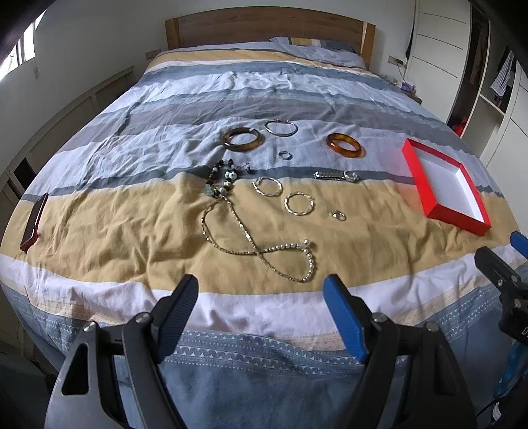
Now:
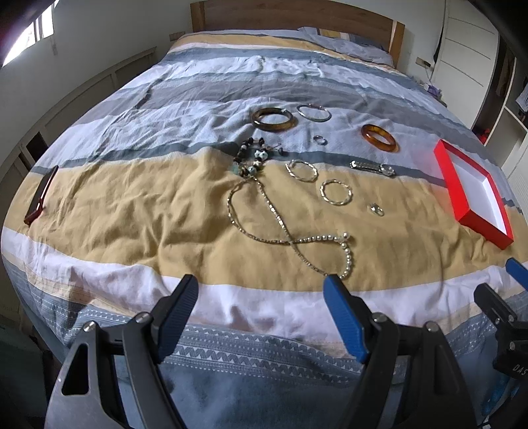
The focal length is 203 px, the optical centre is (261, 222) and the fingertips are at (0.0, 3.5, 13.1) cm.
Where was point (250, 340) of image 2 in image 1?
[227, 338]
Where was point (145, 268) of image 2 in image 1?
[137, 284]
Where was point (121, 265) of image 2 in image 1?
[116, 283]
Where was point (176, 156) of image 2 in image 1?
[156, 182]
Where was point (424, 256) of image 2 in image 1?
[389, 253]
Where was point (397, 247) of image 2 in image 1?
[359, 248]
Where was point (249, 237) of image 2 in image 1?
[221, 251]
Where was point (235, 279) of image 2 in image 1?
[211, 287]
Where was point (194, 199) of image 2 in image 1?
[173, 221]
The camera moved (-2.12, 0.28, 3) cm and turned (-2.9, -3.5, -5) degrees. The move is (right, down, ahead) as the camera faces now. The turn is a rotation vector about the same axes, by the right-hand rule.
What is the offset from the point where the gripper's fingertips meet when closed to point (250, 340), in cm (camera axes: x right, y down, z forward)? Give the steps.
In image 1: (227, 338)
Lens distortion: too large to triangulate
Estimated depth ≈ 13.6 cm
Right of the camera ≈ -0.8 cm
Down from the camera ≈ 9.0 cm
From the fingertips = (right, down, depth) - fingertips = (-0.8, 9.0, 13.6) - (0.0, 3.5, 13.1) = (-0.8, 5.5, 0.5) cm
Between the fingers? no
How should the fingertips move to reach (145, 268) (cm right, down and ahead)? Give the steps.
In image 1: (137, 284)
Lens distortion: too large to triangulate
Estimated depth ≈ 17.8 cm
Right of the camera ≈ -11.7 cm
Down from the camera ≈ 4.7 cm
From the fingertips = (right, down, depth) - fingertips = (-11.7, 4.7, 17.8) - (0.0, 3.5, 13.1) = (-11.7, 1.2, 4.7) cm
Between the fingers? no
